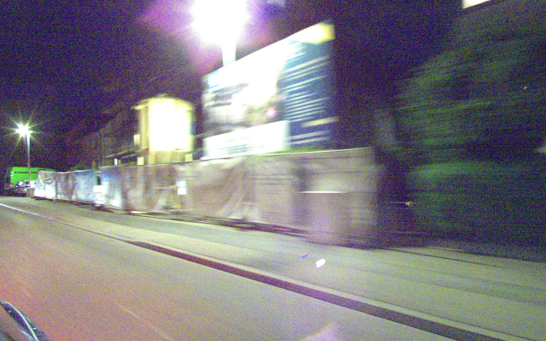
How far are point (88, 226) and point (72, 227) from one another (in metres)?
0.74

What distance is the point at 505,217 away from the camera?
206 inches

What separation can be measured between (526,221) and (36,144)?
187 ft

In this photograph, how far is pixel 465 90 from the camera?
19.9 ft

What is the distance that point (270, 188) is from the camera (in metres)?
7.88

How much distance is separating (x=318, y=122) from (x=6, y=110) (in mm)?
50644

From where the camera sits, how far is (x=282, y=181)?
764cm

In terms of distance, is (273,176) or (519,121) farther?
(273,176)

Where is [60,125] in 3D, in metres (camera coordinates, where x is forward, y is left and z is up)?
(54.25, 37.24, 7.56)

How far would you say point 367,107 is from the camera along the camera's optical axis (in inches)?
550

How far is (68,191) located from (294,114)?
18.0 metres

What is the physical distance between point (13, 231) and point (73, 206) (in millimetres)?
8167

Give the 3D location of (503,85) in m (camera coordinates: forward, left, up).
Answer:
(5.08, -3.79, 1.36)

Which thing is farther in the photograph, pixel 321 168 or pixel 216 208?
pixel 216 208

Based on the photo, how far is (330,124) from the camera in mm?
7336

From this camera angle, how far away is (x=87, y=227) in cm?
980

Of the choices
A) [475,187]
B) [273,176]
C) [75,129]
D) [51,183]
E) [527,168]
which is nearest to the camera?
[527,168]

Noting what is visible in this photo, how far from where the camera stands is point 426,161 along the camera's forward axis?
7721 millimetres

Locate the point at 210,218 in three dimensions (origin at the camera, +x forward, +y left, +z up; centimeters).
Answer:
(941, 190, -143)

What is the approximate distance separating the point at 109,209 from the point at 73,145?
43809mm

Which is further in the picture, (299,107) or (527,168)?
(299,107)

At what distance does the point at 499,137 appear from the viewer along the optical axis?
5.20 m

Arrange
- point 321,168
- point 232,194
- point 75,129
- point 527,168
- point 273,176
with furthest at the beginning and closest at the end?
point 75,129
point 232,194
point 273,176
point 321,168
point 527,168
